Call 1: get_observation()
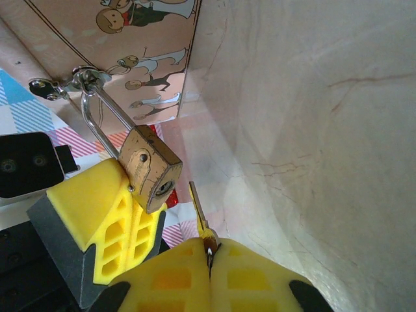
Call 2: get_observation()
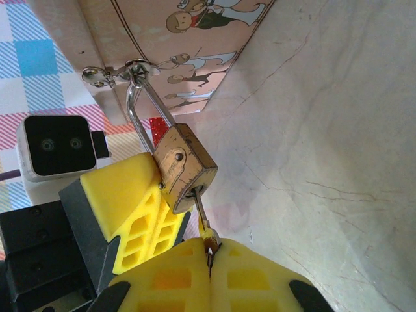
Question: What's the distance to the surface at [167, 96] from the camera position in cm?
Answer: ~17.9 centimetres

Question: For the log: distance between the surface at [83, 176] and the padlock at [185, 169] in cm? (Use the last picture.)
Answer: ~4.9 centimetres

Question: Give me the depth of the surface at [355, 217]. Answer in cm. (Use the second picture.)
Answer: ~7.8 centimetres

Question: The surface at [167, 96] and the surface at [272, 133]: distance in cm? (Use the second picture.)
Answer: ~8.8 centimetres

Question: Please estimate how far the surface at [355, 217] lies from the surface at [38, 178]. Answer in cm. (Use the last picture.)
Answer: ~17.2 centimetres

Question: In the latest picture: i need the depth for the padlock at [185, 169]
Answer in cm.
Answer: ~9.9 centimetres

